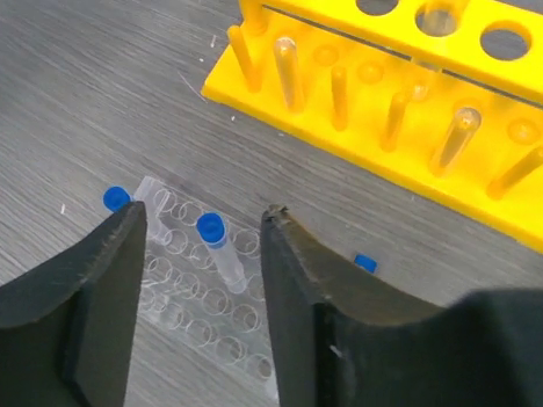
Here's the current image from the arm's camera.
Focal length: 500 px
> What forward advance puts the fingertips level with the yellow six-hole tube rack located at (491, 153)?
about 10.3 centimetres
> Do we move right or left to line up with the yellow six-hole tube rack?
right
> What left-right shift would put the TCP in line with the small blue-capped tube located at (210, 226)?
right by 0.4 centimetres
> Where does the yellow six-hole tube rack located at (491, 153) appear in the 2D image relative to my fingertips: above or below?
above
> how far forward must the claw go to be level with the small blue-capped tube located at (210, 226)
about 4.7 centimetres
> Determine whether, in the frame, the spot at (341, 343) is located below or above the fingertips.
below
